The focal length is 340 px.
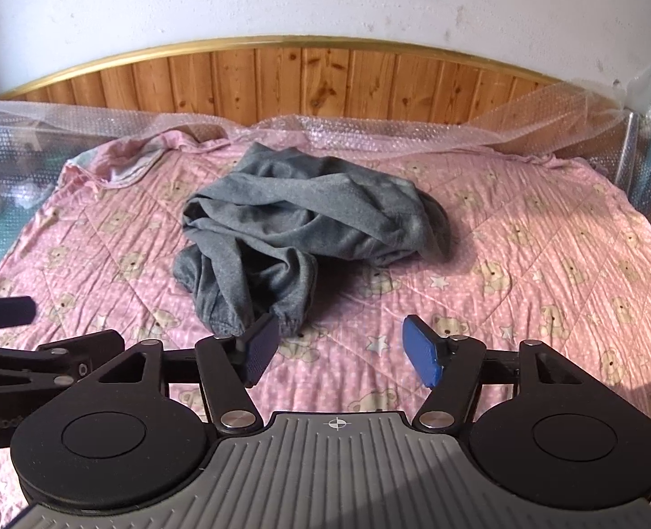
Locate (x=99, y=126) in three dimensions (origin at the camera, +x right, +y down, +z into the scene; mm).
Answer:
(-511, -299, 581)

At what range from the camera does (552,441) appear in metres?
0.046

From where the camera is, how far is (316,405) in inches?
13.82

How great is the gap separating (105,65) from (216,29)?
0.833 ft

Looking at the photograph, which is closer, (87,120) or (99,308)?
(99,308)

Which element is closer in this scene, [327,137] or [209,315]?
[209,315]

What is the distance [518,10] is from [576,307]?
1.859ft

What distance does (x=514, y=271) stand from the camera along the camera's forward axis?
1.643 feet

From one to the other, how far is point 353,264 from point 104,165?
0.549 meters

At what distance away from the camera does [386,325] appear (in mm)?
431

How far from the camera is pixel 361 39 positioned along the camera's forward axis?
1.655ft

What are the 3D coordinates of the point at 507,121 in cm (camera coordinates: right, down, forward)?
(39.8, -31.2, 61.3)

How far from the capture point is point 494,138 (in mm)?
636

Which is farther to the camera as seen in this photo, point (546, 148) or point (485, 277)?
point (546, 148)

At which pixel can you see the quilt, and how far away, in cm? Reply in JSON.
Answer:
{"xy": [537, 277], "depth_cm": 49.2}

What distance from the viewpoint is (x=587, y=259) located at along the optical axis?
520 millimetres

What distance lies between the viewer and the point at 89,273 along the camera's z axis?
0.473m

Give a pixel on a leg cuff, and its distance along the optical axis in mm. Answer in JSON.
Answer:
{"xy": [289, 322], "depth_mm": 370}

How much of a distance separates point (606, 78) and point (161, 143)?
40.74 inches
